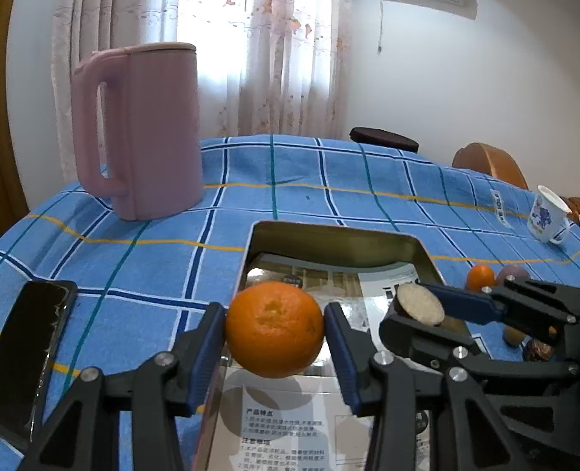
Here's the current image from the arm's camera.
Q1. How far is pixel 55,227 away from the pink plastic kettle at 145,131? Reply in plain English.
A1. Roughly 160 millimeters in a straight line.

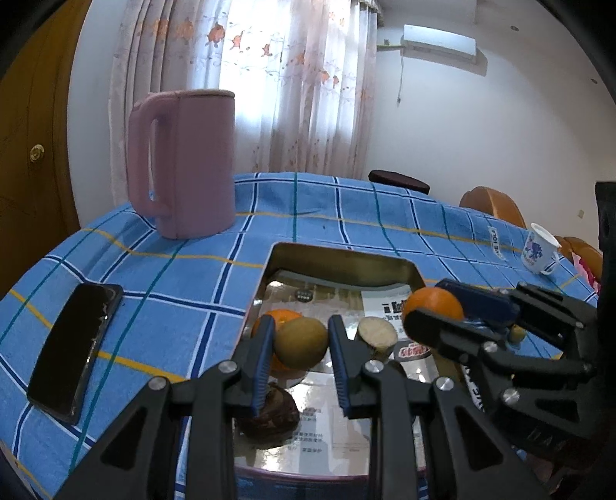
Q2. How far is the blue checked tablecloth at 162,277 away from the green-brown kiwi at 301,340? Reply in plain English.
A2. Roughly 201 millimeters in a straight line.

